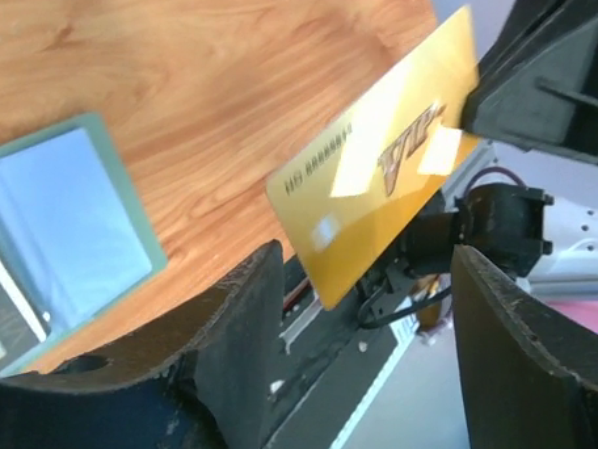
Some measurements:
the yellowish-gold credit card along-axis offset from fingertips (cm) = 2.2
